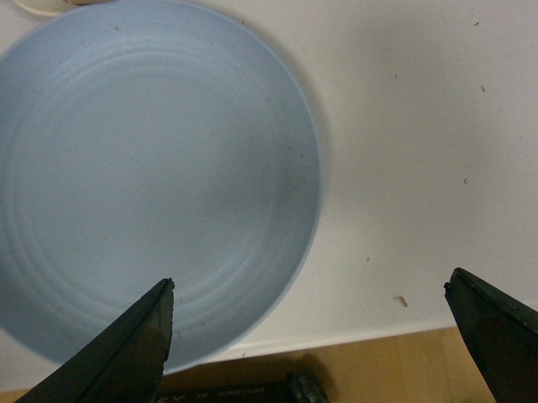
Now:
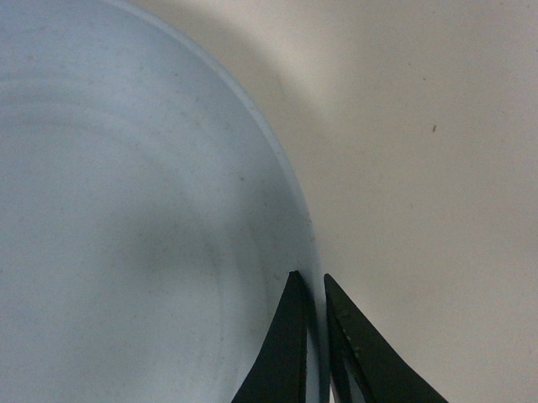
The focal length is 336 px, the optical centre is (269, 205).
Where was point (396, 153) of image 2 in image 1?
[378, 101]
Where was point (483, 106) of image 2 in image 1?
[423, 80]
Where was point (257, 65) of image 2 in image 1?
[310, 61]
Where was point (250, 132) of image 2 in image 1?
[307, 89]
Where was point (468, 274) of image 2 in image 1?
[417, 160]
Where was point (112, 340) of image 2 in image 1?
[234, 189]
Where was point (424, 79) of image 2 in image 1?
[393, 67]
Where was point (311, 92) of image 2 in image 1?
[336, 73]
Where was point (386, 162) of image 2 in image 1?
[373, 106]
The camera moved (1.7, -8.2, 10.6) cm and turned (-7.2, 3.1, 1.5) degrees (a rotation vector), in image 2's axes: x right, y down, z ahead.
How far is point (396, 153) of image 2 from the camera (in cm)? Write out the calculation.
In image 1: (378, 101)
Lens distortion: small
Without the rotation = (378, 101) rotated by (7.2, -3.1, -1.5) degrees = (360, 52)
Disparity in y = 52 − 153 = -101 px
Pixels from centre = 52 − 205 = -153 px
Depth = (focal length × move down − pixels from centre × move ahead) / disparity = (336 × (-8.2) − (-153) × 10.6) / (-101) = (-2755.2 − (-1621.8)) / (-101) = -1133.4 / (-101) = 11.2 cm
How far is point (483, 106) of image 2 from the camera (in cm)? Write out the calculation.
In image 1: (423, 80)
Lens distortion: small
Without the rotation = (423, 80) rotated by (7.2, -3.1, -1.5) degrees = (406, 29)
Disparity in x = 406 − 483 = -77 px
Pixels from centre = 406 − 269 = 137 px
Depth = (focal length × move right − pixels from centre × move ahead) / disparity = (336 × 1.7 − 137 × 10.6) / (-77) = (571.2 − 1452.2) / (-77) = -881 / (-77) = 11.4 cm
